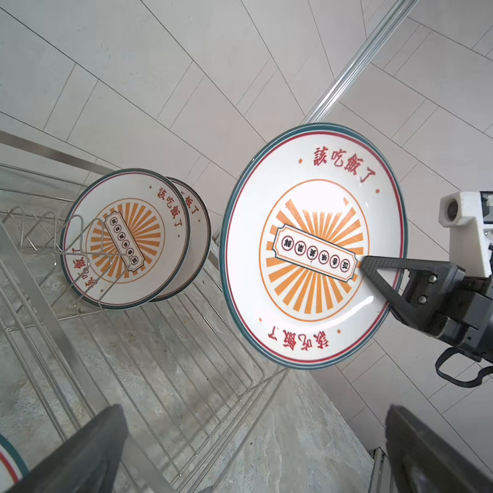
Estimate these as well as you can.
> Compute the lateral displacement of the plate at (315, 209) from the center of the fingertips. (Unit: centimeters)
Right 6 cm
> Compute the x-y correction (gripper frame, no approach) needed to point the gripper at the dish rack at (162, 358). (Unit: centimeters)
Left 13 cm and down 20 cm
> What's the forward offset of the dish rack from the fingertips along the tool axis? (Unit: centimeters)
24 cm
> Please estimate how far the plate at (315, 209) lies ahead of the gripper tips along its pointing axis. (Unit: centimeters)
19 cm
